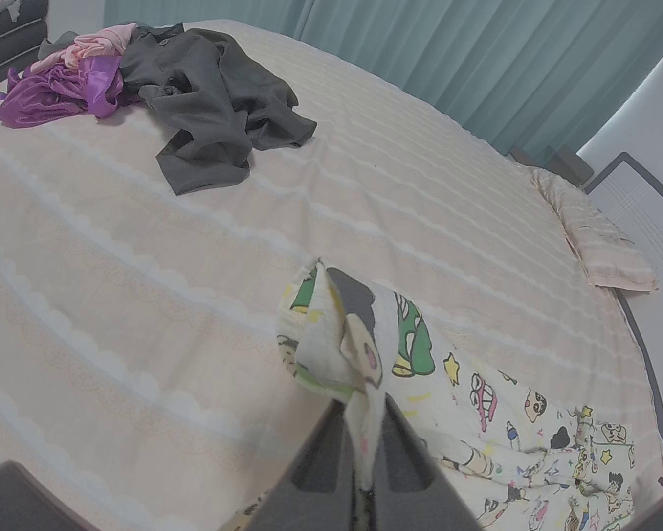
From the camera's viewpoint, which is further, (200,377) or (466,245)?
(466,245)

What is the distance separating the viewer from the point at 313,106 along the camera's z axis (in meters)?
0.448

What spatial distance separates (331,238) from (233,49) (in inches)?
11.77

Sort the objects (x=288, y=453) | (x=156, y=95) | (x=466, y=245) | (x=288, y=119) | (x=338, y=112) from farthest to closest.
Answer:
(x=338, y=112) → (x=466, y=245) → (x=288, y=119) → (x=156, y=95) → (x=288, y=453)

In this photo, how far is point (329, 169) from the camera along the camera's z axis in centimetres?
33.9

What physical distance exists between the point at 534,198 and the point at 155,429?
1.109 metres

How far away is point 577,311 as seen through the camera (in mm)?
413

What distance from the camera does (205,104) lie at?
0.206 m

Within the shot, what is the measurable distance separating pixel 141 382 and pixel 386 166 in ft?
1.393

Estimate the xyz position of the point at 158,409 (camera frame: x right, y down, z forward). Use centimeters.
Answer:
(-11.7, 9.4, 13.9)

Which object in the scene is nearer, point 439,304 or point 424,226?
point 439,304

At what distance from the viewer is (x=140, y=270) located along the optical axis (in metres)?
0.182

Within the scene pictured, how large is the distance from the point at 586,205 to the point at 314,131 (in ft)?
3.955

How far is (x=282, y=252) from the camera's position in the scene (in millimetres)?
239

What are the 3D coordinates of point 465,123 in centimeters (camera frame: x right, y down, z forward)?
(72.2, -79.0, 115.7)

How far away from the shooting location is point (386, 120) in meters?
0.548

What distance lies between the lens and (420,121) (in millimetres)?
671

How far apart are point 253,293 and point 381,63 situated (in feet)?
4.530

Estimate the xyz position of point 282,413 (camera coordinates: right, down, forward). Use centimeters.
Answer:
(-3.7, 10.5, 16.6)

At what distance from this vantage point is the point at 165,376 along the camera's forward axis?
0.498ft

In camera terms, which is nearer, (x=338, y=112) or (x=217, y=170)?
(x=217, y=170)

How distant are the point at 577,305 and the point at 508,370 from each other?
0.395 meters

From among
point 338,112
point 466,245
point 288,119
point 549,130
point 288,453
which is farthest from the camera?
point 549,130
